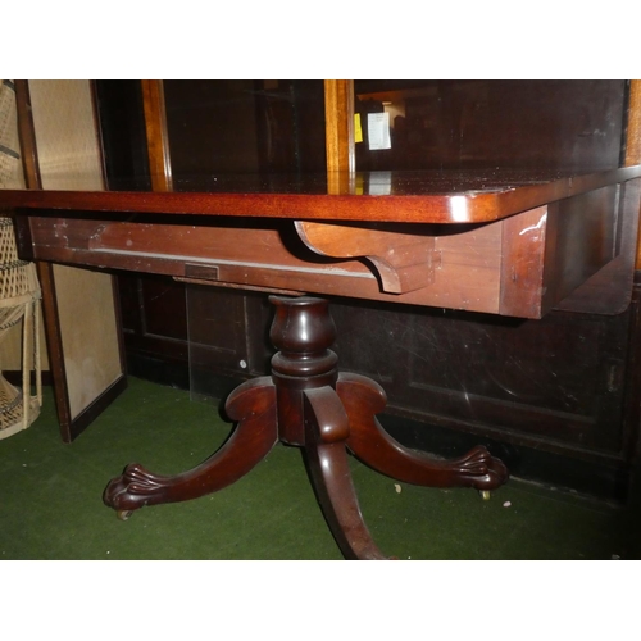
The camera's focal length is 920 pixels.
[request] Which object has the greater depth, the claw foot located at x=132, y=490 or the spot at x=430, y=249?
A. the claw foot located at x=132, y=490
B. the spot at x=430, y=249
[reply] A
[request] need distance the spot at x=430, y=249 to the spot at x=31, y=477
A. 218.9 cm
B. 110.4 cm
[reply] B
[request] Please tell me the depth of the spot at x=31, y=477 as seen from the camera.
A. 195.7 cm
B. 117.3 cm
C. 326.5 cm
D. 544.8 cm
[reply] A
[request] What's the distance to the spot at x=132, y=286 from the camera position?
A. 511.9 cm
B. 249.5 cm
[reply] B
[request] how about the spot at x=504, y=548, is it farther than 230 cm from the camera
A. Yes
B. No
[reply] B
